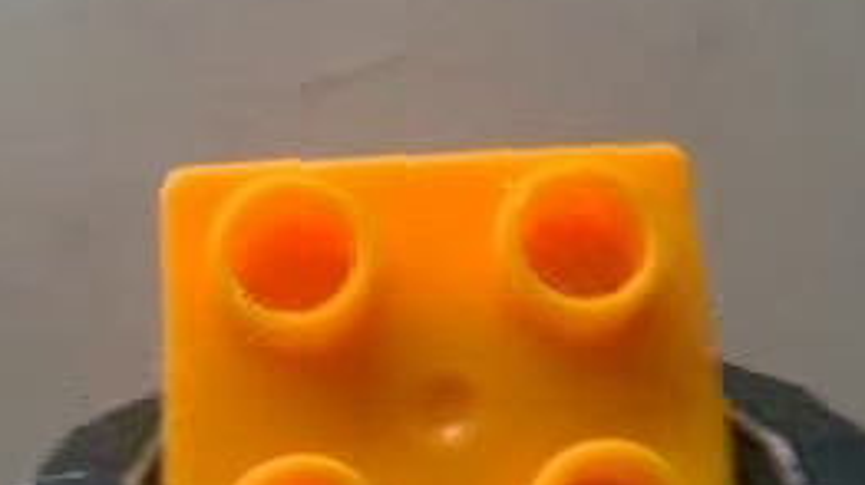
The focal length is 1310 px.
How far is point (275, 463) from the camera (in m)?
0.08
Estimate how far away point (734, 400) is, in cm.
8.6
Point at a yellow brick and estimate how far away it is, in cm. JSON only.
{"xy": [440, 420], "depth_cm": 7.9}
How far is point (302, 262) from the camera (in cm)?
8.3
